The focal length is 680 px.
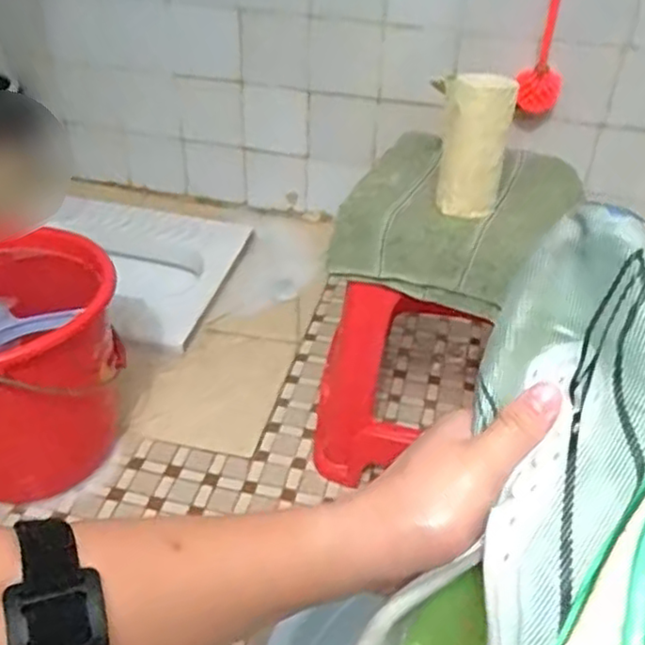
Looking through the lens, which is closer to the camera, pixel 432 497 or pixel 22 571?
pixel 22 571

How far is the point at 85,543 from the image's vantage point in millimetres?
287

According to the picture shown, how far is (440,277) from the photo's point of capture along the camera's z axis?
0.805m

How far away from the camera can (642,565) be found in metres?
0.297

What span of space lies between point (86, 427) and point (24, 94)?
0.997 metres

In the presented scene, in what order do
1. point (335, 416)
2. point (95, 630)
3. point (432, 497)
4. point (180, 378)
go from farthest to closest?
1. point (180, 378)
2. point (335, 416)
3. point (432, 497)
4. point (95, 630)

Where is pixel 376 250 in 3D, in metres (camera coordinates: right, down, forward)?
(0.065, -0.087, 0.818)

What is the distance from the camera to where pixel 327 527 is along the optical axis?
0.317m

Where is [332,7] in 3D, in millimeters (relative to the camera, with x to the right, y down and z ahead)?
(19, -596, 1280)

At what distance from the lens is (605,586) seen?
12.31 inches

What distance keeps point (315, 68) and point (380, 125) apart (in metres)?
0.176

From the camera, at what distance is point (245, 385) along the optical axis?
46.36 inches

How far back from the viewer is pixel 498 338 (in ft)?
1.190

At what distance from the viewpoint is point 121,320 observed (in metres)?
1.254

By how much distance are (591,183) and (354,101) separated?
1.693 feet

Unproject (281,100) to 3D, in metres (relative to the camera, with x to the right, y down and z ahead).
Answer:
(-0.084, -0.455, 1.387)

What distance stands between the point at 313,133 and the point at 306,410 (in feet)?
2.049

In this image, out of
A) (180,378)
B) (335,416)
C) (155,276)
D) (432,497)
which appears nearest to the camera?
(432,497)

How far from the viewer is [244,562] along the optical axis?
29.6cm

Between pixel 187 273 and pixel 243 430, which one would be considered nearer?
pixel 243 430

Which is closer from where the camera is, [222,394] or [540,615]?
[540,615]

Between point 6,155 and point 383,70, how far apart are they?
104.8 centimetres

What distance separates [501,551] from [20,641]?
200 mm
